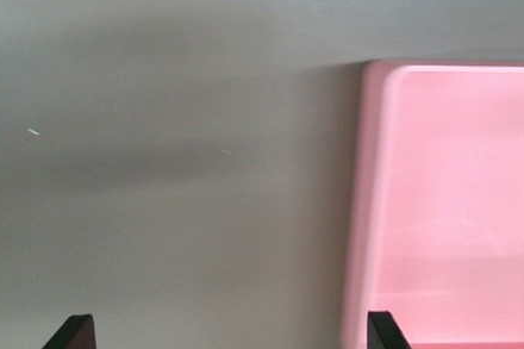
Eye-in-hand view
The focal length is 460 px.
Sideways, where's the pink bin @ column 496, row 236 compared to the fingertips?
right: 0.245 metres
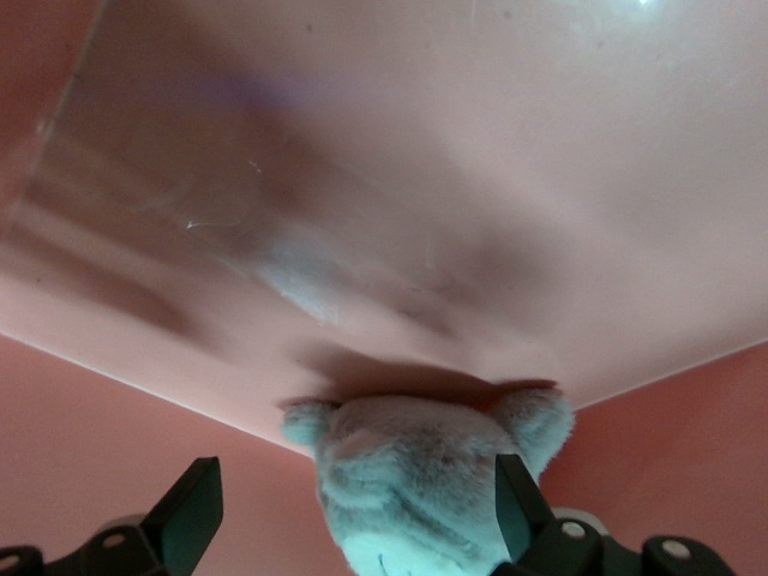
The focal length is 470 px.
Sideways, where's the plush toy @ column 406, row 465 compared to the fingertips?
right: 0.017 metres
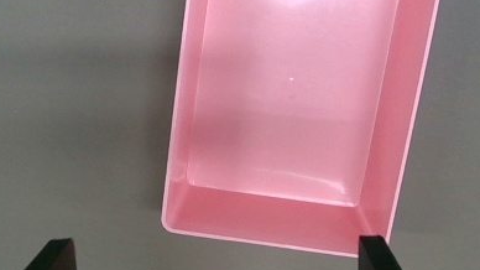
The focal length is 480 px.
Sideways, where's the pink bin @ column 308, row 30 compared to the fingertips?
right: 0.084 metres
